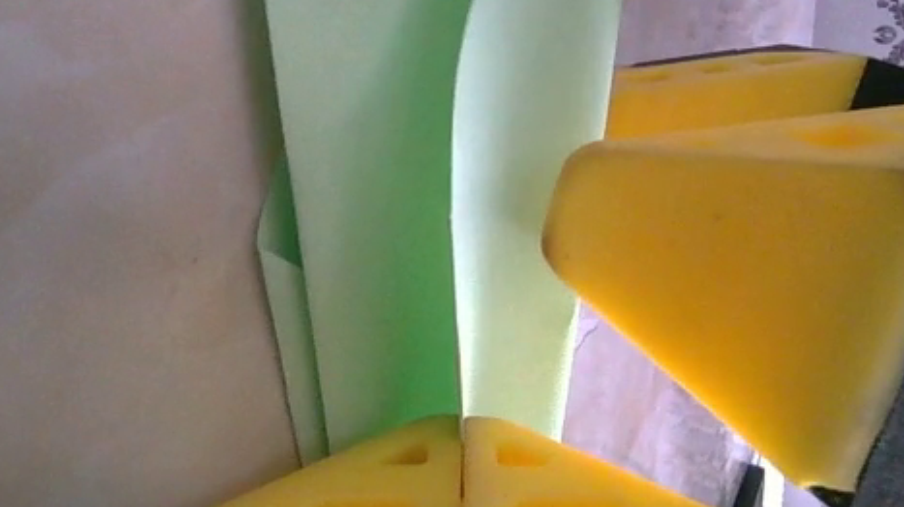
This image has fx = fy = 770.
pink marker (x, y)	Not in the image.
fingertip-to-paper at (411, 55) lateral offset	Left by 6 millimeters.
